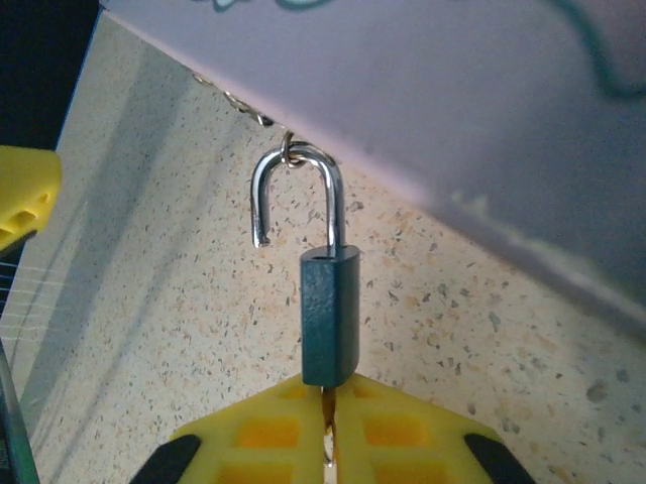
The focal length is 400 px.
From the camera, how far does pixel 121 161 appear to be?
313 mm

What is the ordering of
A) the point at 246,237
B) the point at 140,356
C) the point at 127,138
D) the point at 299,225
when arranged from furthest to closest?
the point at 127,138 > the point at 140,356 > the point at 246,237 > the point at 299,225

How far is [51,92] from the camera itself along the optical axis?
575mm

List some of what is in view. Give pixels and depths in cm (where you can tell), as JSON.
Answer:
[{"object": "thin metal key", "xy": [325, 429]}, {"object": "small dark teal metal padlock", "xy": [329, 323], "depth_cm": 7.6}]

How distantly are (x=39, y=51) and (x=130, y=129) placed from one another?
0.393 metres

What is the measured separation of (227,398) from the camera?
0.503 feet

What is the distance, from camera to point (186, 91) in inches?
10.00

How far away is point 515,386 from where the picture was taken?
0.086m

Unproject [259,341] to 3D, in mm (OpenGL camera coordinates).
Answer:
(-24, -36, -148)

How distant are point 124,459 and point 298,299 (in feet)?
0.465

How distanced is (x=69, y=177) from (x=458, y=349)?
1.541ft

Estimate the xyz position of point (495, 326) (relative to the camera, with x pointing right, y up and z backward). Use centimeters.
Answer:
(4.0, -1.9, -9.2)

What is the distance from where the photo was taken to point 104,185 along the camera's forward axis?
0.331 metres

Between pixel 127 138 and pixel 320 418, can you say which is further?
pixel 127 138

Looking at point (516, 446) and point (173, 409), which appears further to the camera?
point (173, 409)

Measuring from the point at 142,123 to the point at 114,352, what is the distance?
170mm

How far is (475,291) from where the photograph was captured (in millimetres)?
97

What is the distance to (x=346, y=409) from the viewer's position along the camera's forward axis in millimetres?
72
